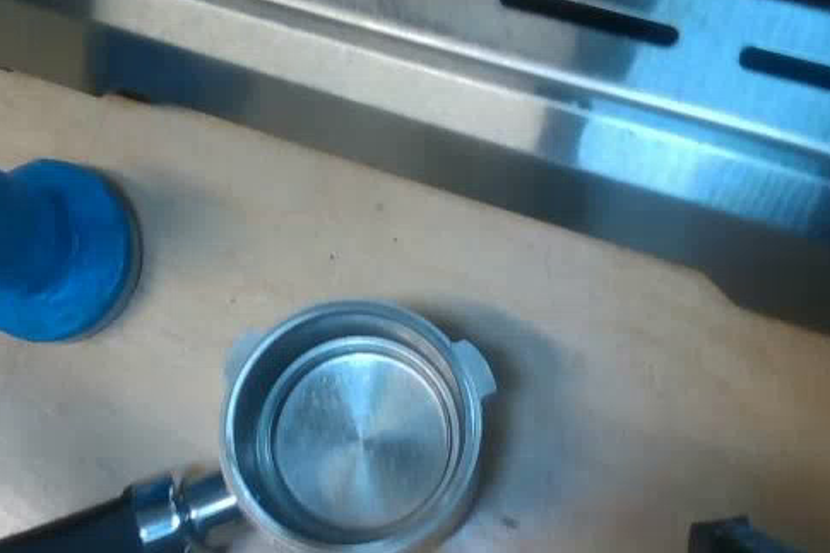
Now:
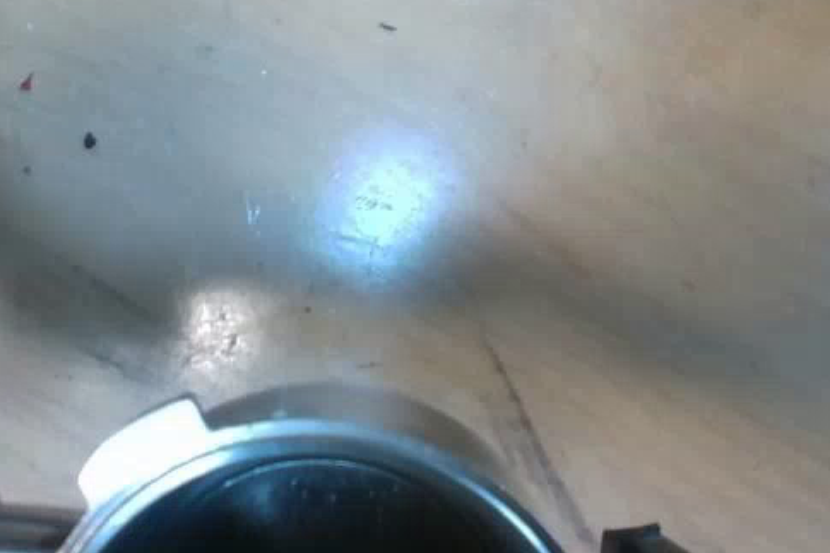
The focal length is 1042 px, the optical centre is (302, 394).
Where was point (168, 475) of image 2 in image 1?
moved
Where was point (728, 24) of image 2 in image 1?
out of view
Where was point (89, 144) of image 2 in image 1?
out of view
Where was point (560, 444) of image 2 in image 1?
out of view
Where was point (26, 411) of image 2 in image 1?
out of view
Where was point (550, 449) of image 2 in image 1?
out of view
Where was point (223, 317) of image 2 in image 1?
out of view
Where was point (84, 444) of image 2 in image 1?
out of view
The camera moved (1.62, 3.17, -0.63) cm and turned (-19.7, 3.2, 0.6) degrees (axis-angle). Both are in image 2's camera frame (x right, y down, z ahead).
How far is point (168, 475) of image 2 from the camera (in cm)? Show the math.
Same point in image 1: it moved, so can't triangulate
Estimated depth ≈ 11.0 cm
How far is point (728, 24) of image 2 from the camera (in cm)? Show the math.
Same point in image 1: out of view, so can't triangulate
Estimated depth ≈ 24.7 cm
